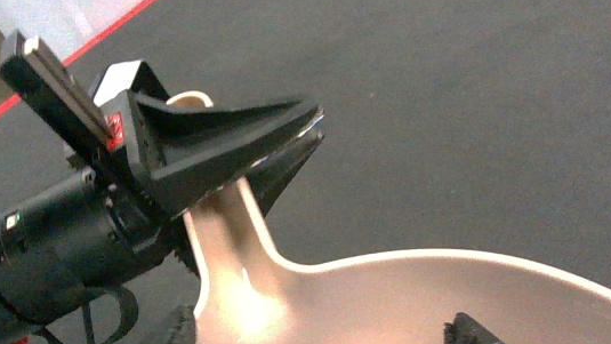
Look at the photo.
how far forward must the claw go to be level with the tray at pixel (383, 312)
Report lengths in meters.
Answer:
0.056
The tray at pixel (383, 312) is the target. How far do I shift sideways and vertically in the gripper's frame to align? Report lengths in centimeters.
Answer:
right: 2.9; down: 4.7
